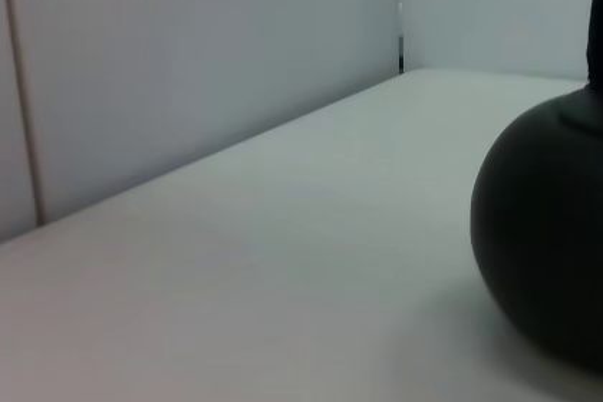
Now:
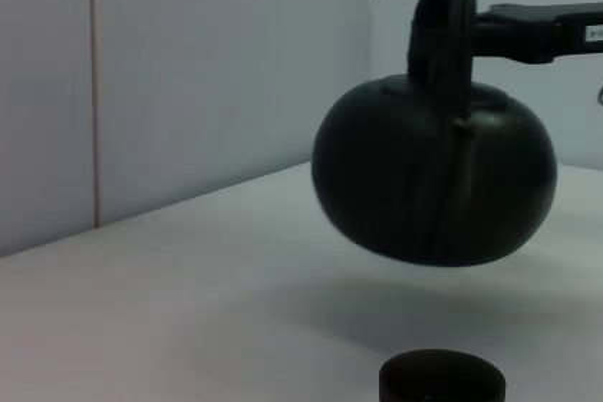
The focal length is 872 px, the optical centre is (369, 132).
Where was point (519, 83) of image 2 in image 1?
out of view
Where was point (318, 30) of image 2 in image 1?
out of view
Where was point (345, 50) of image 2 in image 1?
out of view
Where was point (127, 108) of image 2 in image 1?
[67, 60]
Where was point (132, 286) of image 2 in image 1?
[66, 333]
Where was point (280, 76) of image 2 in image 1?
[284, 0]
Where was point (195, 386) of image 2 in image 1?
out of view
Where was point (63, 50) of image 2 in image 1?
out of view
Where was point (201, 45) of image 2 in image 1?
out of view
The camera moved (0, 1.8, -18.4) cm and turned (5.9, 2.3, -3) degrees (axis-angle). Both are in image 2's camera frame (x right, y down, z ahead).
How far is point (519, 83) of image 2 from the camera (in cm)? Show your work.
Same point in image 1: out of view, so can't triangulate
Depth: about 90.7 cm
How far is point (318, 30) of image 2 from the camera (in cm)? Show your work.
Same point in image 1: out of view, so can't triangulate
Depth: about 86.6 cm
